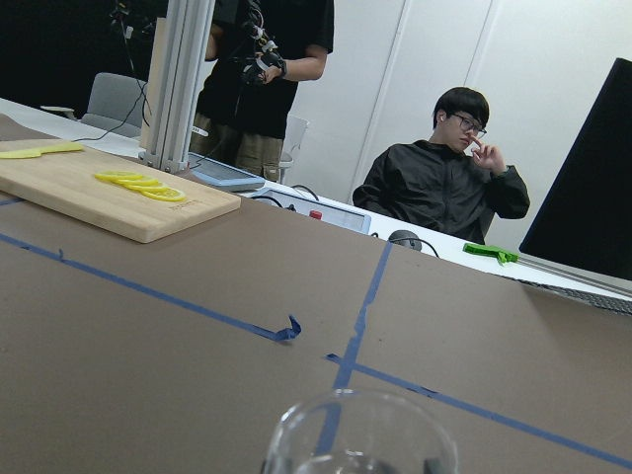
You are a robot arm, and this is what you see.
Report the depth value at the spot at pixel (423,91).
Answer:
approx. 248 centimetres
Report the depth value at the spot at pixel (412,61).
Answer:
approx. 246 centimetres
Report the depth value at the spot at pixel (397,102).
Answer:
approx. 252 centimetres
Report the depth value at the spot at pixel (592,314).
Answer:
approx. 65 centimetres
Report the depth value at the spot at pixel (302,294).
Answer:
approx. 46 centimetres
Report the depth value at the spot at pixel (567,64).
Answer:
approx. 232 centimetres
